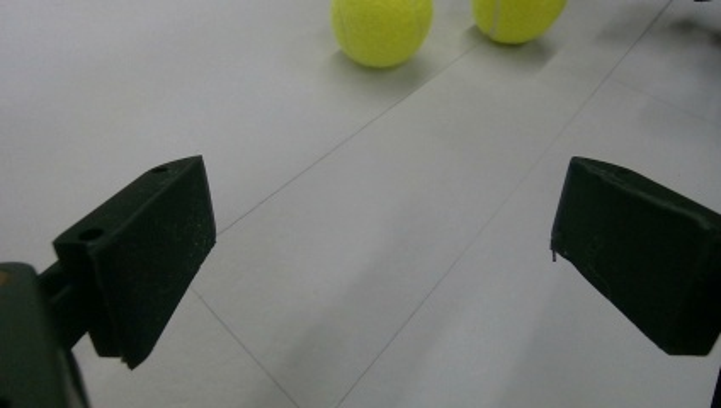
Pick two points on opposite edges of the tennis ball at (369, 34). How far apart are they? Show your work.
True size ≈ 5.7 cm
Edge pixels: (335, 34), (425, 34)
Apparent size = 425 - 335 = 90 px
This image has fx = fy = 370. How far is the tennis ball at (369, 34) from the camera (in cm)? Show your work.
Depth = focal length · true size / apparent size = 370 · 5.7 / 90 = 23.4 cm
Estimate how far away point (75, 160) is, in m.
0.192
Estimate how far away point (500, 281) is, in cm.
16.8
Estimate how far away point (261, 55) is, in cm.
26.2
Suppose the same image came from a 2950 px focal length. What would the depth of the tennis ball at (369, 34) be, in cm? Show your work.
Depth = focal length · true size / apparent size = 2950 · 5.7 / 90 = 186.8 cm
